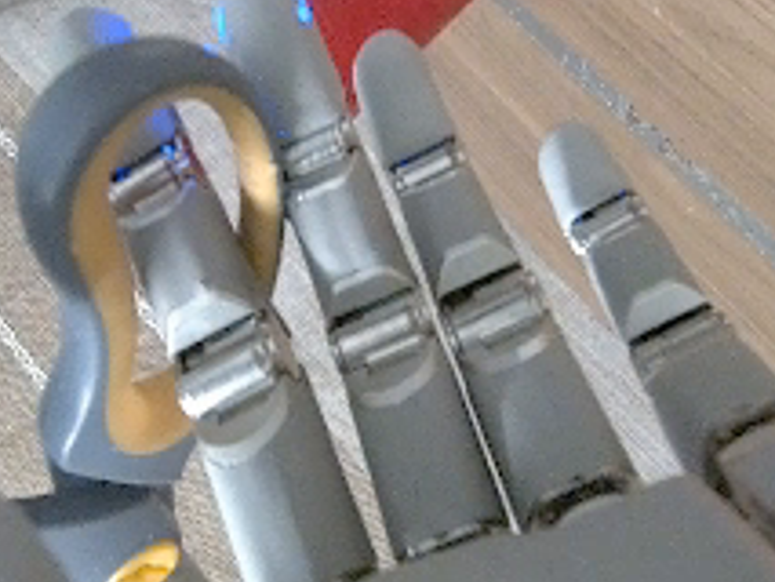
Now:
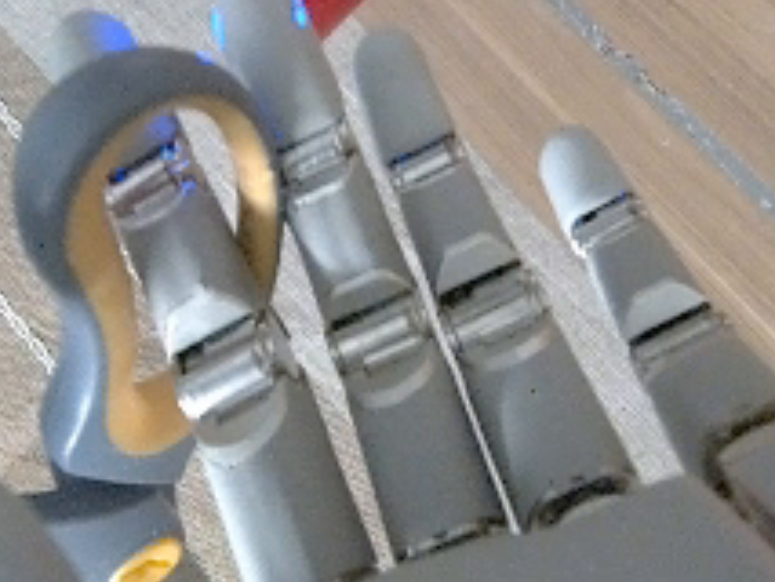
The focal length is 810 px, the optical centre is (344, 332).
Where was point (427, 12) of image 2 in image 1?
[451, 78]
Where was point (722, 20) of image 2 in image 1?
[747, 97]
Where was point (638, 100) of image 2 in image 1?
[662, 168]
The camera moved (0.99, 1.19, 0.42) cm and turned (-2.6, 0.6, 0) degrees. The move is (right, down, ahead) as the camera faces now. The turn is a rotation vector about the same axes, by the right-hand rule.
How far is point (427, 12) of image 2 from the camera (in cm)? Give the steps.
Same point in image 1: (451, 78)
Lens distortion: small, but non-square pixels can throw off triangulation
Depth by eye ~ 58.7 cm
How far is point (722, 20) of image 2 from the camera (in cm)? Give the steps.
Same point in image 1: (747, 97)
Lens distortion: small, but non-square pixels can throw off triangulation
Depth by eye ~ 32.4 cm
